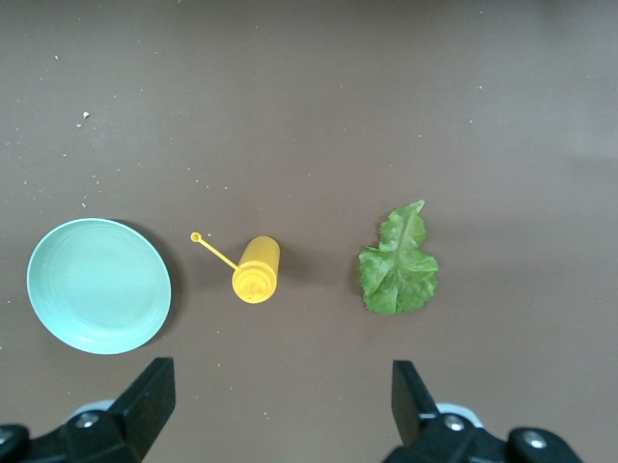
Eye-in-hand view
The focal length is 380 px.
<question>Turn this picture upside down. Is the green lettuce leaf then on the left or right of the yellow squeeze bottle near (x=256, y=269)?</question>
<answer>left</answer>
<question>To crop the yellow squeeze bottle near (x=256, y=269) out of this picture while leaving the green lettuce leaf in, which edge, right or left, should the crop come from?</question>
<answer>left</answer>
